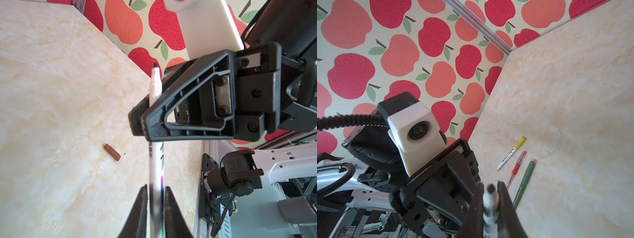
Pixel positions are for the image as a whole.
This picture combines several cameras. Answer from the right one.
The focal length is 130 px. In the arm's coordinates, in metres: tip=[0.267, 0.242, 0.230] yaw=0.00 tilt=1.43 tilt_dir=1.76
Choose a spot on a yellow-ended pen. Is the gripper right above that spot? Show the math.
Yellow-ended pen: at (511, 153)
Spot straight below the gripper: (615, 231)
Offset right in the image ≈ -0.157 m
Offset up in the image ≈ 0.197 m
Image right, in the arm's axes = (cos(yaw), sin(yaw)) = (cos(0.00), sin(0.00)) = (1.000, 0.000)
Image up, in the arm's axes = (-sin(yaw), cos(yaw)) = (0.000, 1.000)
Move = offset right × image right + offset up × image up = -0.157 × (1.000, 0.000) + 0.197 × (0.000, 1.000) = (-0.157, 0.197) m
Target = tip + move = (0.267, 0.242) + (-0.157, 0.197) = (0.110, 0.439) m
Length of the move = √((-0.157)² + 0.197²) = 0.252 m
Lined up (within 0.02 m)? 0.252 ≥ 0.02, so no
